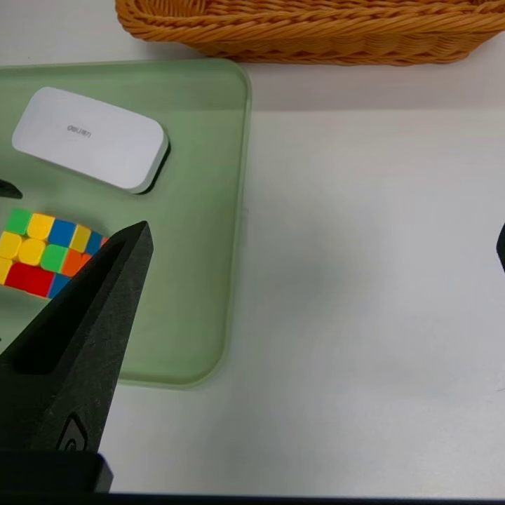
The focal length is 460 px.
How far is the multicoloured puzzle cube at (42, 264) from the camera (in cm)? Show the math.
Actual size ≈ 5.4 cm
Opposite edges: (33, 294), (58, 219)
Size in the image = √((58 - 33)² + (294 - 219)²) = 79 px
Depth = focal length · actual size / size in the image = 460 · 5.4 / 79 = 31.4 cm
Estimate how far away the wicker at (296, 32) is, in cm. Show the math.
Actual size ≈ 24.5 cm
Opposite edges: (129, 32), (499, 32)
Size in the image = 499 - 129 = 370 px
Depth = focal length · actual size / size in the image = 460 · 24.5 / 370 = 30.5 cm
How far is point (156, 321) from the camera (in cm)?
34.8
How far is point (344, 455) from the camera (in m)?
0.308
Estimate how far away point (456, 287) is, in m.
0.323
